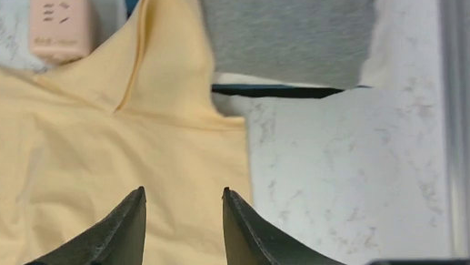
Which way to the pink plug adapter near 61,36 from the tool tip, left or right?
left
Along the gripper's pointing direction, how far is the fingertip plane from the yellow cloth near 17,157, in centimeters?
15.8
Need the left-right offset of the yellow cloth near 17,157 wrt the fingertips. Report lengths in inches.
left: 7.0
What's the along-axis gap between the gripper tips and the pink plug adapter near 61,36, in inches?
8.3
